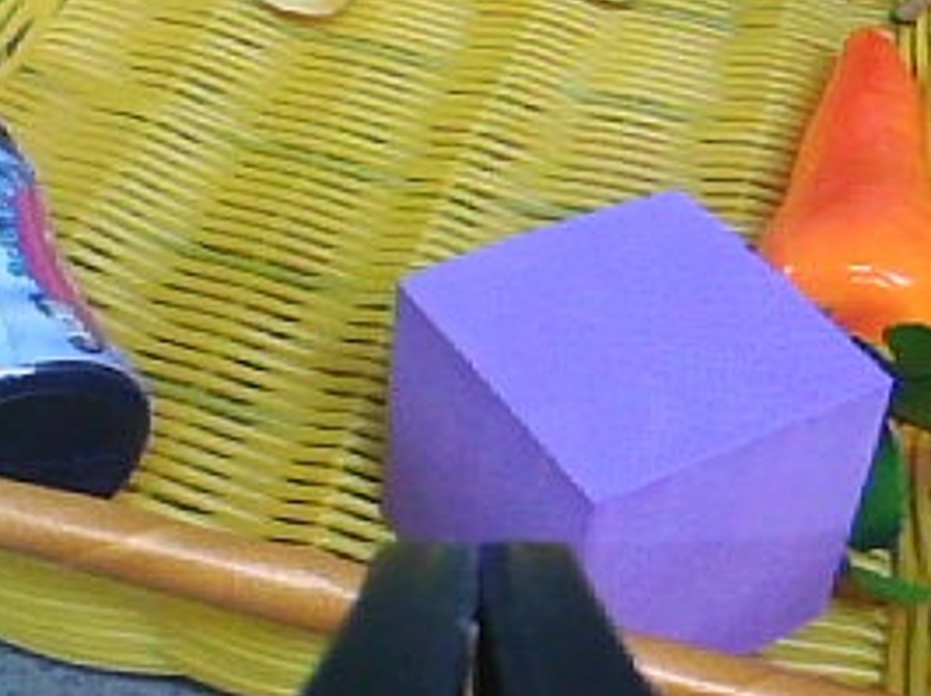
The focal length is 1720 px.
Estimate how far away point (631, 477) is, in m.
0.260
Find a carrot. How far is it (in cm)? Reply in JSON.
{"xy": [859, 236], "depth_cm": 34.6}
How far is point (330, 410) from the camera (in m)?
0.347
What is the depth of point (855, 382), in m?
0.279
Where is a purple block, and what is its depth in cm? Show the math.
Pixel: (617, 386)
Opposite edges: (397, 333), (863, 474)
Size in pixels = sqrt((863 - 397)**2 + (474 - 333)**2) = 487 px
Actual size ~ 8.2 cm
Depth = focal length * actual size / size in pixels = 1720 * 8.2 / 487 = 29.0 cm
